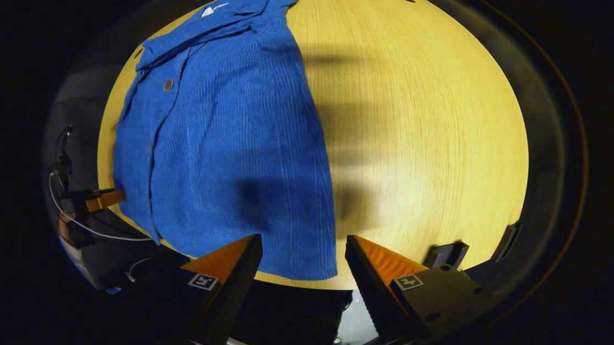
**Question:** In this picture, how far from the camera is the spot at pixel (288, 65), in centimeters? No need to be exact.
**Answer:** 15

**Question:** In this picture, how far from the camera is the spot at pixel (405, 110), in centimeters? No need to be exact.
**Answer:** 15

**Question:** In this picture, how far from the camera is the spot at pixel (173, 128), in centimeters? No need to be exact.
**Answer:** 18

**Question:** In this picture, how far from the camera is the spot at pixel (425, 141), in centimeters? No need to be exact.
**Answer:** 15

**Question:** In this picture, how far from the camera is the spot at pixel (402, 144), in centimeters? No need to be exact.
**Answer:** 15

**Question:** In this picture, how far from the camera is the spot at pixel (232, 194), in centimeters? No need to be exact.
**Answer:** 17

